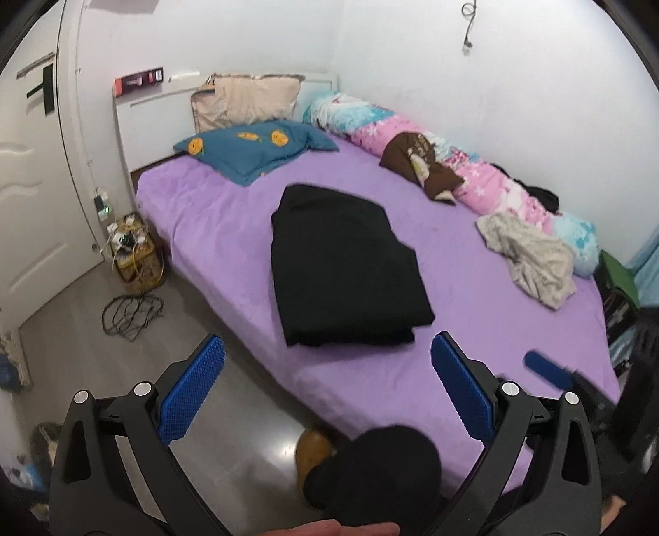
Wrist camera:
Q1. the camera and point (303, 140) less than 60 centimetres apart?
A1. no

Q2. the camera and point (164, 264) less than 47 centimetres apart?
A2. no

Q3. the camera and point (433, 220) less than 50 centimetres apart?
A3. no

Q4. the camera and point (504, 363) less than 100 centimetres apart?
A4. yes

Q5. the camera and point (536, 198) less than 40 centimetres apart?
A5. no

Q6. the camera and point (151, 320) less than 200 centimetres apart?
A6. yes

